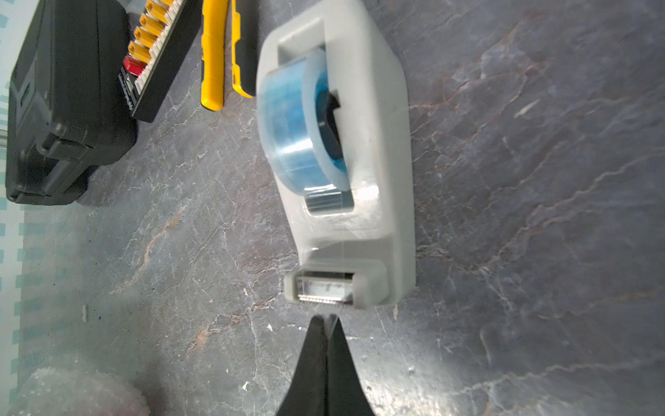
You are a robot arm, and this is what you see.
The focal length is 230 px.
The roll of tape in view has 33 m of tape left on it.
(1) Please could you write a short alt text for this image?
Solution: A gripper points towards a white tape dispenser on a dark marble-patterned surface, with a black case and yellow tools nearby.
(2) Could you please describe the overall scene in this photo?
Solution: A pale desktop dispenser holding a roll of clear bluish tape sits on a dark grey, marble-patterned surface with pale and brownish veins. A black plastic case, some yellow-and-black items and a rack of small yellow and red pieces are in the upper left. The dark tip of a gripper points in from the bottom edge.
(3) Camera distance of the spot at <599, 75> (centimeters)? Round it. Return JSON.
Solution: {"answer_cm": 9}
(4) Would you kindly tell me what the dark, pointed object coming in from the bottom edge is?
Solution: It appears to be the gripper of the robot or hand-held device carrying the camera.
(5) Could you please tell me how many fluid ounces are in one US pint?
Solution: 16 US fluid ounces
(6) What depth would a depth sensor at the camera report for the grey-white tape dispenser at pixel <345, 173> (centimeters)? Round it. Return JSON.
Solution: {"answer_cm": 9}
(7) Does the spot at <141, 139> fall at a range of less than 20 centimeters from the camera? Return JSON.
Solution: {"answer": false}
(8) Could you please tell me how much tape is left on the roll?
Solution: 33 m
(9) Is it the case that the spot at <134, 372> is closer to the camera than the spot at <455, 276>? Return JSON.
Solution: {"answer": false}
